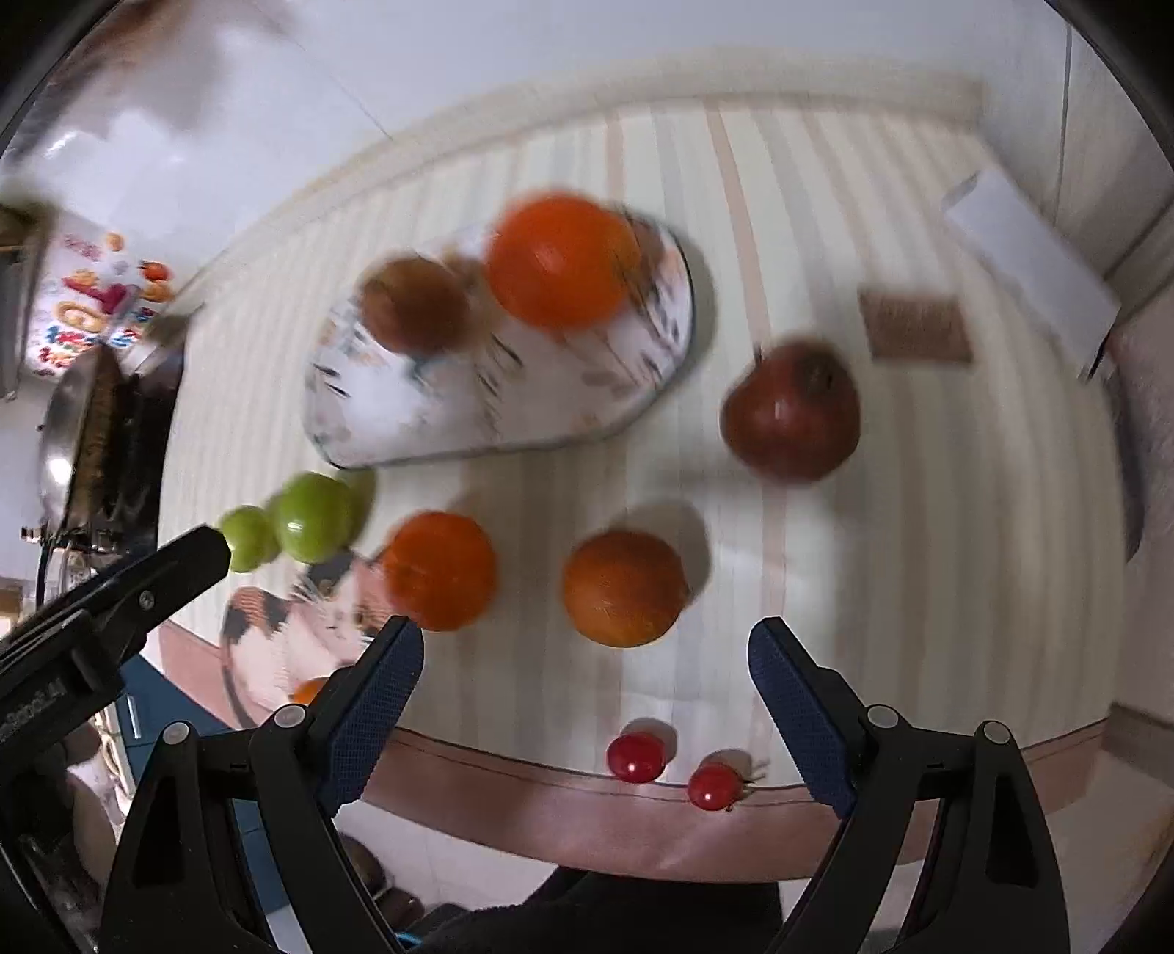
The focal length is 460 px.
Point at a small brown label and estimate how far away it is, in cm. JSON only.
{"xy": [907, 326], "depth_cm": 20.1}
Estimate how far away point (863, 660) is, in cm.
18.8
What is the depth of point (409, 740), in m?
0.26
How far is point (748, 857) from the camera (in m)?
0.18
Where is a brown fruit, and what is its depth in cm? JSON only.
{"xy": [792, 415], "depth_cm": 16.2}
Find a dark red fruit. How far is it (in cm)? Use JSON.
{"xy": [637, 759], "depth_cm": 19.5}
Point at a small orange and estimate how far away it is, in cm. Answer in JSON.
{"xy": [438, 561], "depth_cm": 21.4}
